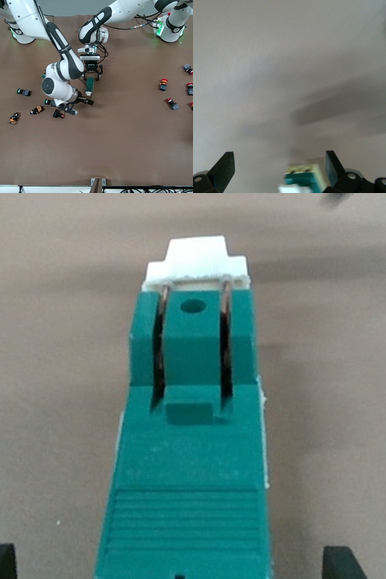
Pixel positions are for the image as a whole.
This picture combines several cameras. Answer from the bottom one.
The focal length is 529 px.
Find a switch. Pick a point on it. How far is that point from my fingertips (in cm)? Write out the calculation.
Where the fingertips would meet: at (168, 577), depth ~ 16.4 cm
Switch: at (191, 469), depth ~ 14.7 cm
Ahead = object depth - fingertip depth = 14.7 - 16.4 = -1.7 cm
Right of the fingertips ~ 0.7 cm
Down from the fingertips ~ -3.7 cm
Distance = sqrt(ahead**2 + right**2 + down**2) = sqrt((-1.7)**2 + 0.7**2 + (-3.7)**2) = 4.1 cm
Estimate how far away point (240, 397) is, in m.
0.167
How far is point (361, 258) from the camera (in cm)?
29.2
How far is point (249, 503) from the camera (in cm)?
13.8
